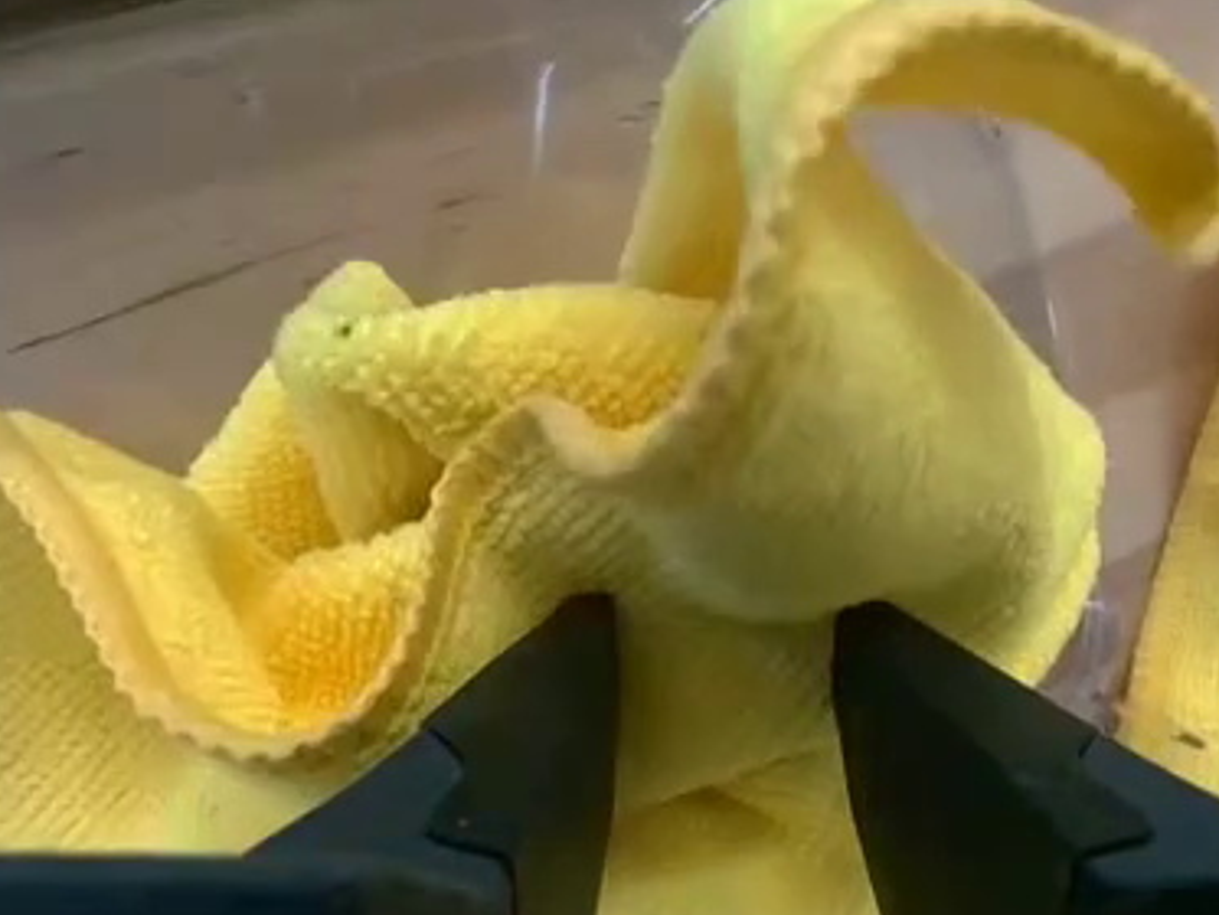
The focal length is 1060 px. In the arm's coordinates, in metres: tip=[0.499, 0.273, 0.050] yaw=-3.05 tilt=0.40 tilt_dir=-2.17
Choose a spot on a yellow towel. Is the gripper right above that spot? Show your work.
Yellow towel: at (668, 459)
Where the gripper would land: (739, 651)
Error right in the image ≈ -0.013 m
Error up in the image ≈ 0.020 m
Image right, in the arm's axes = (cos(yaw), sin(yaw)) = (cos(-3.05), sin(-3.05)) = (-0.996, -0.091)
Image up, in the arm's axes = (-sin(yaw), cos(yaw)) = (0.091, -0.996)
Move = error right × image right + error up × image up = -0.013 × (-0.996, -0.091) + 0.020 × (0.091, -0.996) = (0.015, -0.019) m
New position = tip + move = (0.499, 0.273) + (0.015, -0.019) = (0.514, 0.254) m
Distance to move = √(0.015² + (-0.019)²) = 0.024 m
Lined up (within 0.02 m)? 0.024 ≥ 0.02, so no
